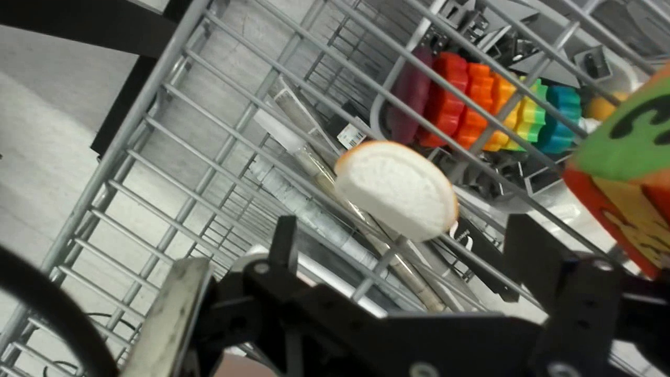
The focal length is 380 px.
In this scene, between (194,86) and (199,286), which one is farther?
(194,86)

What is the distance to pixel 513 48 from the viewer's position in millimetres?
608

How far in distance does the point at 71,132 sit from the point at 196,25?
3.019 feet

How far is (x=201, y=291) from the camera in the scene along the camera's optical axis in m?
0.105

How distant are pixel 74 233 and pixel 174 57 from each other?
110 mm

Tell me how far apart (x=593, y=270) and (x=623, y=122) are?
0.082m

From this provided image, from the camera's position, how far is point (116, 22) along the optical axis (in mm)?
567

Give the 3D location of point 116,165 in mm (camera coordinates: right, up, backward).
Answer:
(-114, 13, -200)

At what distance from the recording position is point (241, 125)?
0.657ft

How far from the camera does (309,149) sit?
2.419ft

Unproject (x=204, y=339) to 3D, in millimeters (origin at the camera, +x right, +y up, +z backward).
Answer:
(-30, -34, -88)

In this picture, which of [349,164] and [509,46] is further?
[509,46]

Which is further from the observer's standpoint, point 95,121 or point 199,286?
point 95,121

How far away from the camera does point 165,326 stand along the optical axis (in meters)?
0.092

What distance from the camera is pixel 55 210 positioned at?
3.167ft

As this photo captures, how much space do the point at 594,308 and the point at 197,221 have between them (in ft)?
3.102

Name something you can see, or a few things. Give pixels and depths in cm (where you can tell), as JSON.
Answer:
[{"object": "wire shelf", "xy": [135, 118]}, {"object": "toy sushi", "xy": [396, 190], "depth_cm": 17.3}]

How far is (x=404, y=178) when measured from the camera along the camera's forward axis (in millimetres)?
174
